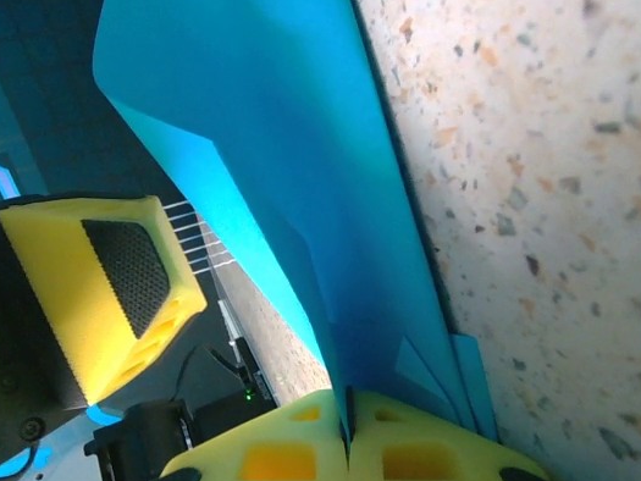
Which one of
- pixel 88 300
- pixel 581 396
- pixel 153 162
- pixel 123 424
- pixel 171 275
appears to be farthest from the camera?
pixel 153 162

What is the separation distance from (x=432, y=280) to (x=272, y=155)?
3.4 cm

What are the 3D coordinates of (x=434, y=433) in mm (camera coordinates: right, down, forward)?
(17, 29, 70)

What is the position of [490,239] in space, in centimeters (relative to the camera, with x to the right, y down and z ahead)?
(2.2, 0.0, 6.0)

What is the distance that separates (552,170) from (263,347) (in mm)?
350

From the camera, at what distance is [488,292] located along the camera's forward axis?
2.53 inches

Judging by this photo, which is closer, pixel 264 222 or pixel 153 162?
pixel 264 222

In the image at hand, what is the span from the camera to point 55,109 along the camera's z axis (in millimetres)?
603

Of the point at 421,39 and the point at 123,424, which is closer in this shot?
the point at 421,39

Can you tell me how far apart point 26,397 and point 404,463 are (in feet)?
0.401

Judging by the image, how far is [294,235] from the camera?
0.271 feet

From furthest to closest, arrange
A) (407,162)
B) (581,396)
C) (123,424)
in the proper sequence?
(123,424)
(407,162)
(581,396)

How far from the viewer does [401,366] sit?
0.081 m

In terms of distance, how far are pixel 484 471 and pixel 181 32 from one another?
90 mm

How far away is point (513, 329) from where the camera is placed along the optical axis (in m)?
0.061

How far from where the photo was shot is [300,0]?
0.074m

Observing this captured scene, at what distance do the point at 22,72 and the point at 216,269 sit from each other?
0.328 meters

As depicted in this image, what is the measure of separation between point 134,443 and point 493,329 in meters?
0.415

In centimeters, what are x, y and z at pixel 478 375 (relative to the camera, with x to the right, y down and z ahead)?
(2.4, 2.1, 7.3)

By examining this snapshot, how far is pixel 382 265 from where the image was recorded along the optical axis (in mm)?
77

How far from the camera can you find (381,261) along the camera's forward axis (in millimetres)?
77

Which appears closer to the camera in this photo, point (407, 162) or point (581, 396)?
point (581, 396)

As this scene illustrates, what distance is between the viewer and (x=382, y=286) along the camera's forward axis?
0.257 feet
